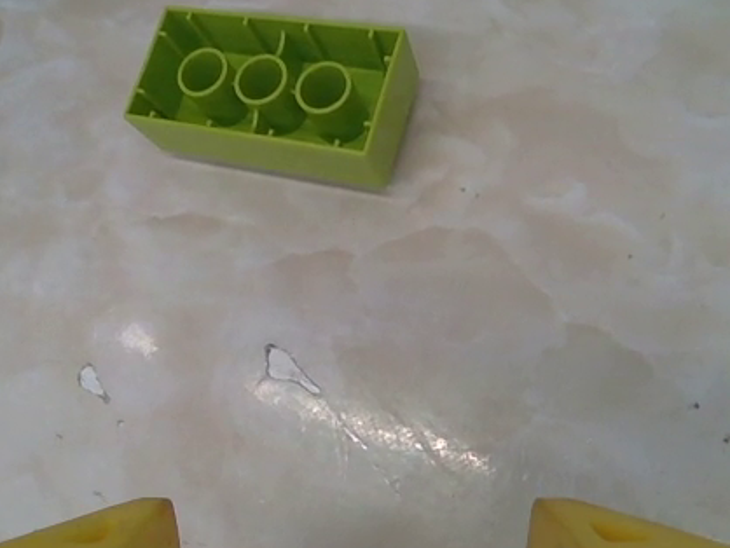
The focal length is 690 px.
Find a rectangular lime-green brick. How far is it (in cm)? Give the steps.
Position in the image: (292, 96)
Edges: (144, 68), (409, 113)
Size in pixels = sqrt((409 - 144)^2 + (113 - 68)^2) = 269 px
Real size ≈ 6.6 cm
Distance from the camera = focal length * real size / size in pixels = 690 * 6.6 / 269 = 16.9 cm
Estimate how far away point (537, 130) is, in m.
0.161
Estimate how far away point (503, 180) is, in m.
0.160
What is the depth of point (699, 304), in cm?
14.2
